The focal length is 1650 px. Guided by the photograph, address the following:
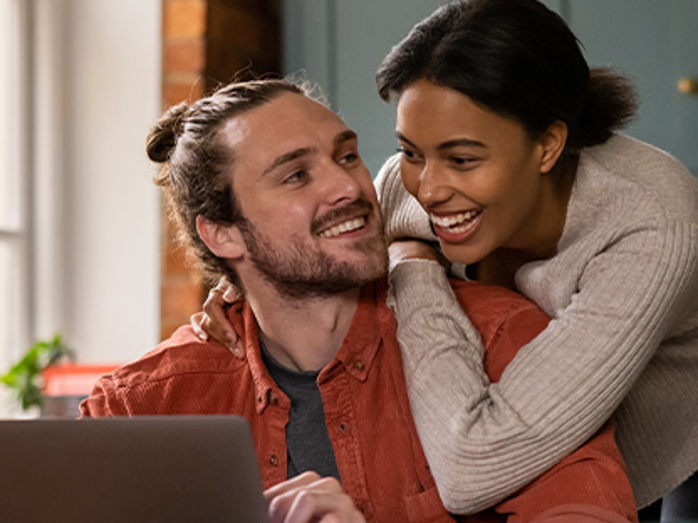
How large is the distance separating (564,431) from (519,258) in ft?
1.75

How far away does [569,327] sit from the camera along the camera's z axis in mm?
1741

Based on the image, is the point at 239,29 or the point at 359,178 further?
the point at 239,29

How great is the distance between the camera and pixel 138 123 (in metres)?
3.92

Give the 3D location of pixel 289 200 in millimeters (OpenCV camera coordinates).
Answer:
(-71, -73, 1967)

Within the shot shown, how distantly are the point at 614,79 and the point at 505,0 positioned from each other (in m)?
0.24

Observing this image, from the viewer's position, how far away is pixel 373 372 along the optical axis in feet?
6.03

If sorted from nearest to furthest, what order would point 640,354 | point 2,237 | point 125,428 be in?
point 125,428 → point 640,354 → point 2,237

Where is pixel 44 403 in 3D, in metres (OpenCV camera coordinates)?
(-0.63, 0.29, 3.42)

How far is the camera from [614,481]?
1.64 meters

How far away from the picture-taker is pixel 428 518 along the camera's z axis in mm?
1735

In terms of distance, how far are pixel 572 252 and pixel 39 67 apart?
2315mm

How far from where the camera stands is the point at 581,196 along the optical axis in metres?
1.98

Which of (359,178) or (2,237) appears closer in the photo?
(359,178)

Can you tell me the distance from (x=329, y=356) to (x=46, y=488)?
25.5 inches

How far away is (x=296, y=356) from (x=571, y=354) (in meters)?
0.37

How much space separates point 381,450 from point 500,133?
1.31ft

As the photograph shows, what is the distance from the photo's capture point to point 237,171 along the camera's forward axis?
6.62 feet

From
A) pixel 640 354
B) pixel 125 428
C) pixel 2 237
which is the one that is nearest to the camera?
pixel 125 428

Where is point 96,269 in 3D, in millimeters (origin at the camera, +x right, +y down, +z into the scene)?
(-599, 18, 3938)

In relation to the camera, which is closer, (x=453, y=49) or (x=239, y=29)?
(x=453, y=49)

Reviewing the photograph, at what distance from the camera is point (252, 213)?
2.00m

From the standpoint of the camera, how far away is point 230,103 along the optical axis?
2044 mm
